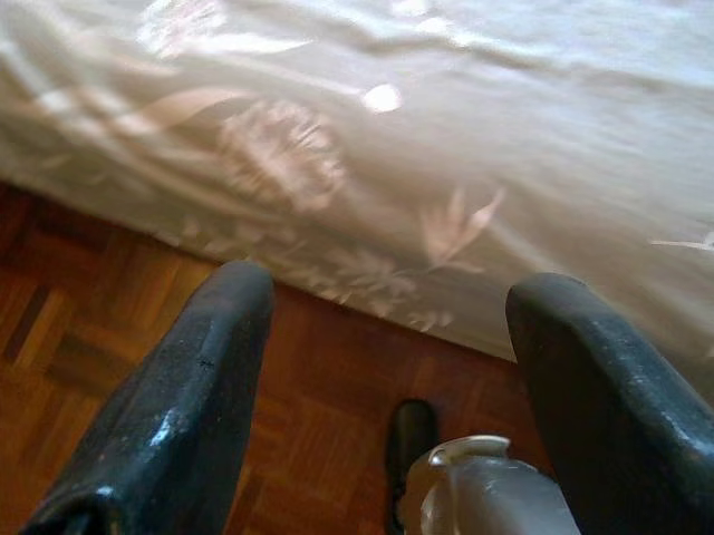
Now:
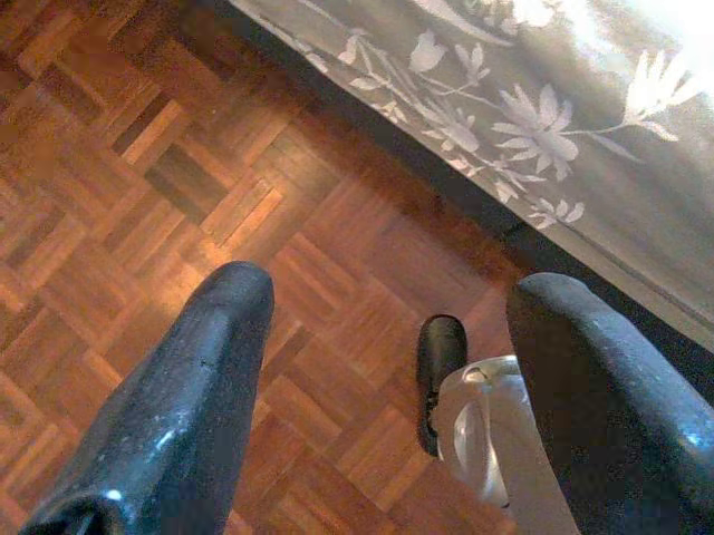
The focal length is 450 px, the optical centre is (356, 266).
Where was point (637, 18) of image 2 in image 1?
[400, 188]
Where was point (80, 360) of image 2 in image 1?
out of view
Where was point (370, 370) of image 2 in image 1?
[333, 491]
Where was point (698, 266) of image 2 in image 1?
hidden
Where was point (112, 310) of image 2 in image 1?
hidden
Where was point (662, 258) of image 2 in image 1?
hidden
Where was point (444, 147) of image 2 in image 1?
[313, 280]
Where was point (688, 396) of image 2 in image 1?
on the gripper
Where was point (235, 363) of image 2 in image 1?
on the gripper
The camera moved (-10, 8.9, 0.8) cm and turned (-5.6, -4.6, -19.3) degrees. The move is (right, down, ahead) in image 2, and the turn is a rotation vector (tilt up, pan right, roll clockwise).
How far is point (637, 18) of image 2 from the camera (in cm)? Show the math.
Match in image 1: (400, 188)
Lens distortion: small
With the camera's turn undone = (400, 188) rotated by (5.6, 4.6, 19.3) degrees = (469, 167)
Shift in x = 469 − 637 = -168 px
Pixels from centre = 469 − 356 = 113 px
Depth = (focal length × move right − pixels from centre × move ahead) ÷ shift = (450 × (-10) − 113 × 0.8) ÷ (-168) = (-4500 − 90.4) ÷ (-168) = -4590.4 ÷ (-168) = 27.3 cm
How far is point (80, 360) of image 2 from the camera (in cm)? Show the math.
Match in image 1: out of view, so can't triangulate
Estimated depth ≈ 70.3 cm
